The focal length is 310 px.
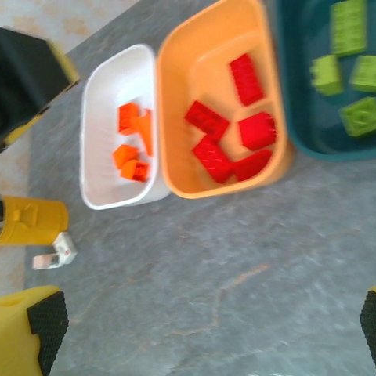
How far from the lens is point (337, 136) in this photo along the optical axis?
0.33 meters

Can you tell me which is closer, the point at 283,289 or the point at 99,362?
the point at 283,289

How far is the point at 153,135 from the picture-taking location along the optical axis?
41.4 centimetres

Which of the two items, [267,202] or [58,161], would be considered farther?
[58,161]

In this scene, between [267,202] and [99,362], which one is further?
[99,362]

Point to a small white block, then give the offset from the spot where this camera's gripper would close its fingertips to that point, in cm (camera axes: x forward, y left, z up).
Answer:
(60, 250), offset (50.4, 24.9, -8.5)

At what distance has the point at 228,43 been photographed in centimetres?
43.6

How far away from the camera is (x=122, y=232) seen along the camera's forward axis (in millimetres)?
523

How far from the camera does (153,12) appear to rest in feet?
1.83

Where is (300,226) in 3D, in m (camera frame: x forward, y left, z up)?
(0.344, -0.130, -0.044)

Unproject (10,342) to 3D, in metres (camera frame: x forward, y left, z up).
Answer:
(0.073, 0.041, -0.035)

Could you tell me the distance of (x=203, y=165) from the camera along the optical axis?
1.353 ft

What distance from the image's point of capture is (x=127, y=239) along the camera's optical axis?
20.24 inches

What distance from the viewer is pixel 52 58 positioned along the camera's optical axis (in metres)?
0.24

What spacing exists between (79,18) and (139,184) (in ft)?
1.27

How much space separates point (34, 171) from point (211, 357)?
1.884 ft

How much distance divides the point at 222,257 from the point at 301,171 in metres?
0.15

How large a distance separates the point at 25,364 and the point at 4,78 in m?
0.21
